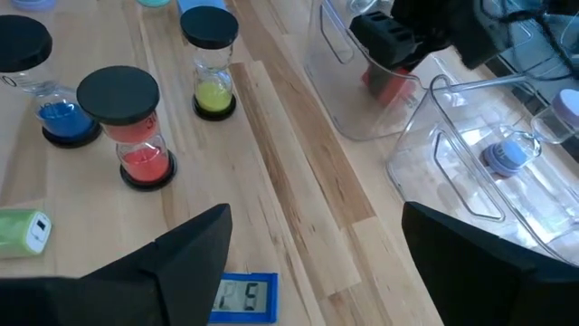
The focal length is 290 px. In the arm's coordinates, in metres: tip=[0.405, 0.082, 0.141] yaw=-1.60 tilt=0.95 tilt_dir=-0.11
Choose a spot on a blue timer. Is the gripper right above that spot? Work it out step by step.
Blue timer: pixel (246, 298)
Where the gripper would land: (284, 289)
Error right in the image ≈ -0.030 m
Error up in the image ≈ -0.010 m
Image right, in the arm's axes = (cos(yaw), sin(yaw)) = (cos(-1.60), sin(-1.60)) = (-0.029, -1.000)
Image up, in the arm's axes = (-sin(yaw), cos(yaw)) = (1.000, -0.029)
Move = error right × image right + error up × image up = -0.030 × (-0.029, -1.000) + (-0.010) × (1.000, -0.029) = (-0.009, 0.030) m
Target = tip + move = (0.405, 0.082) + (-0.009, 0.030) = (0.396, 0.112) m
Distance to move = √((-0.009)² + 0.030²) = 0.031 m
Lined up (within 0.02 m)? 0.031 ≥ 0.02, so no
